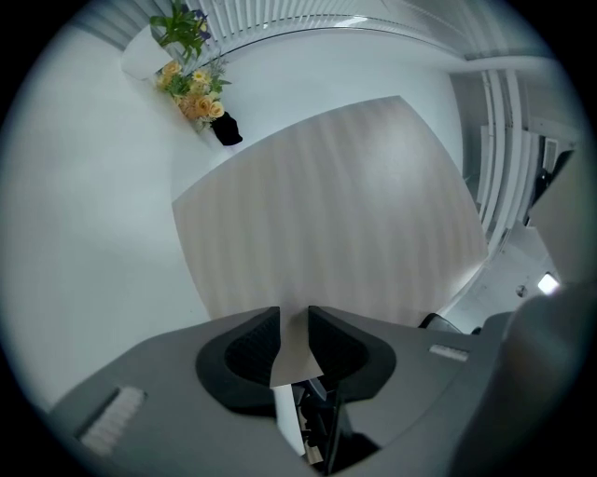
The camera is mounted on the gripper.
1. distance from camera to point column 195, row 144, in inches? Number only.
9.6
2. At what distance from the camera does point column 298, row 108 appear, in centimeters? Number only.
51.2
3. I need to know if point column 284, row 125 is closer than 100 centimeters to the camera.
Yep
